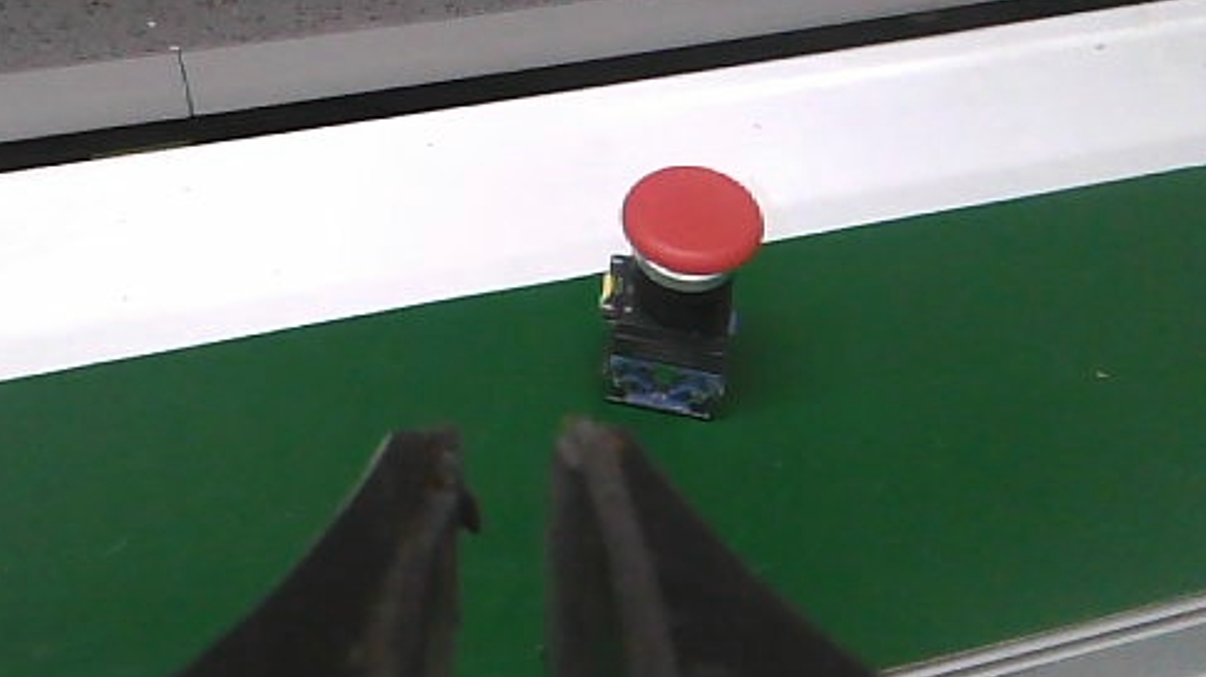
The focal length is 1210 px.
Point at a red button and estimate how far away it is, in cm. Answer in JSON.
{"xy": [693, 221], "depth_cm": 32.6}
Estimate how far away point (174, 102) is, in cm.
53.5
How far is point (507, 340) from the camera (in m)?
0.385
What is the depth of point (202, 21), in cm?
49.0
